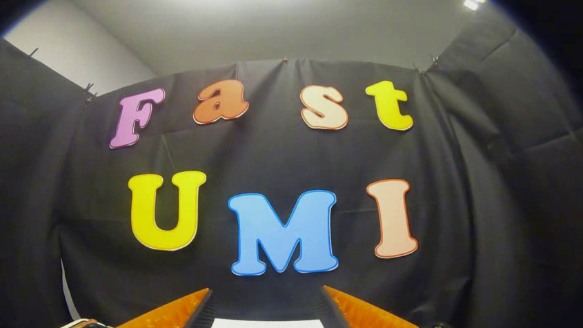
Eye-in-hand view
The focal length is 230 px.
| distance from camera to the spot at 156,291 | 54 centimetres |
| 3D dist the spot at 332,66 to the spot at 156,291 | 125 centimetres |
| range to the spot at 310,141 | 77 centimetres |
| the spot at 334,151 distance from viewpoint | 76 centimetres |
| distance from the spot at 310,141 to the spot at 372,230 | 39 centimetres |
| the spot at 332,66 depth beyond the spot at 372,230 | 29 centimetres |
